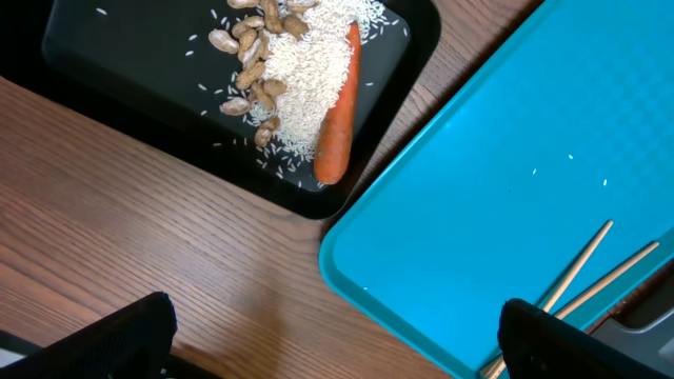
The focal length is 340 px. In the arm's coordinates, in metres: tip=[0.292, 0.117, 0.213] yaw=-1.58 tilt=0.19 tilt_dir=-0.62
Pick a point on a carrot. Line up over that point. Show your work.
Carrot: at (333, 146)
Spot straight below the gripper: (310, 156)
Error right in the image: about 0.018 m
Error up in the image: about 0.011 m
Image right, in the arm's axes = (cos(yaw), sin(yaw)) = (cos(-1.58), sin(-1.58)) = (-0.009, -1.000)
Image up, in the arm's axes = (-sin(yaw), cos(yaw)) = (1.000, -0.009)
Move = error right * image right + error up * image up = 0.018 * (-0.009, -1.000) + 0.011 * (1.000, -0.009) = (0.011, -0.018) m
New position = tip + move = (0.292, 0.117) + (0.011, -0.018) = (0.303, 0.099) m
Distance to move = sqrt(0.011^2 + (-0.018)^2) = 0.021 m
Lined up before the move (within 0.02 m)? 0.021 >= 0.02, so no
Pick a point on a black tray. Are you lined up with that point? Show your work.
Black tray: at (66, 67)
Spot straight below the gripper: (310, 156)
Error right in the image: about -0.187 m
Error up in the image: about 0.070 m
Image right, in the arm's axes = (cos(yaw), sin(yaw)) = (cos(-1.58), sin(-1.58)) = (-0.009, -1.000)
Image up, in the arm's axes = (-sin(yaw), cos(yaw)) = (1.000, -0.009)
Move = error right * image right + error up * image up = -0.187 * (-0.009, -1.000) + 0.070 * (1.000, -0.009) = (0.072, 0.186) m
New position = tip + move = (0.292, 0.117) + (0.072, 0.186) = (0.364, 0.303) m
Distance to move = sqrt(0.072^2 + 0.186^2) = 0.199 m
Lined up (within 0.02 m)? 0.199 >= 0.02, so no
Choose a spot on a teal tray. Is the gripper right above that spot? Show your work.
Teal tray: at (539, 159)
Spot straight below the gripper: (310, 156)
Error right in the image: about 0.217 m
Error up in the image: about -0.006 m
Image right, in the arm's axes = (cos(yaw), sin(yaw)) = (cos(-1.58), sin(-1.58)) = (-0.009, -1.000)
Image up, in the arm's axes = (-sin(yaw), cos(yaw)) = (1.000, -0.009)
Move = error right * image right + error up * image up = 0.217 * (-0.009, -1.000) + (-0.006) * (1.000, -0.009) = (-0.008, -0.217) m
New position = tip + move = (0.292, 0.117) + (-0.008, -0.217) = (0.284, -0.100) m
Distance to move = sqrt((-0.008)^2 + (-0.217)^2) = 0.217 m
Lined up (within 0.02 m)? 0.217 >= 0.02, so no
